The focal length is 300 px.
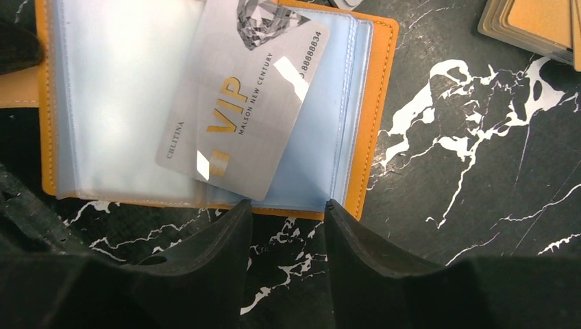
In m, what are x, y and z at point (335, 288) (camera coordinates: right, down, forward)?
(0.018, 0.050, 0.122)

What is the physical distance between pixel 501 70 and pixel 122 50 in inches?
7.24

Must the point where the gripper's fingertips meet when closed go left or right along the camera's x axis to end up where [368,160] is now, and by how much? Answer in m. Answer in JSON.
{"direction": "right", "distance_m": 0.042}

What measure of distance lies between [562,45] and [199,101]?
0.558 feet

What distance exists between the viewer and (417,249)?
0.172 meters

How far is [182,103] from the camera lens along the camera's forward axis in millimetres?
133

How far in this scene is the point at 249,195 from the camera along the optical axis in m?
0.146

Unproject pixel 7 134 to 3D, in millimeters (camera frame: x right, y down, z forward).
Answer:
(-139, -16, 144)

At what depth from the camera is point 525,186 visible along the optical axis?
0.167 meters

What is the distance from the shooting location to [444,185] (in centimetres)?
16.4

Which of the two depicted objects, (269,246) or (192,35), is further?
(269,246)

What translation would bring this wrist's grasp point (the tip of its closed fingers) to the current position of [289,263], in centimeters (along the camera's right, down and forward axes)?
(0.1, 3.5, 1.9)

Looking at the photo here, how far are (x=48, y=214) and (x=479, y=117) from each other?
9.44 inches

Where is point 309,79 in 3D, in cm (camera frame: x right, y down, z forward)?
(0.8, -4.0, 13.6)

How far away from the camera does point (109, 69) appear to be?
0.424ft

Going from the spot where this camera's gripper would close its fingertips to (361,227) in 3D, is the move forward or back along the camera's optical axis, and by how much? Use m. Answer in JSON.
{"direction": "back", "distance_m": 0.045}

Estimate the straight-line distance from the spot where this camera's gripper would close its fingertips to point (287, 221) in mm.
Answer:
17

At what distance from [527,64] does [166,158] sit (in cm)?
18.7

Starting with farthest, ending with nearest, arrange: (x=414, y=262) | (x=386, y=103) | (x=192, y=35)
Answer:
1. (x=386, y=103)
2. (x=192, y=35)
3. (x=414, y=262)

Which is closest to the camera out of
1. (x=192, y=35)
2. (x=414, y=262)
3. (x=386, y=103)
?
(x=414, y=262)

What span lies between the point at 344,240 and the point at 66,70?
13.7 centimetres

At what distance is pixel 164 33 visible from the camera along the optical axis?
128mm

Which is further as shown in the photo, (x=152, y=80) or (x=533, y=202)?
(x=533, y=202)

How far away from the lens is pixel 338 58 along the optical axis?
0.136 m

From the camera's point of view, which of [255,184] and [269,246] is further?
[269,246]

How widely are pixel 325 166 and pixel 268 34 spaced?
0.067 meters

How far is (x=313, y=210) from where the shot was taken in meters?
0.157
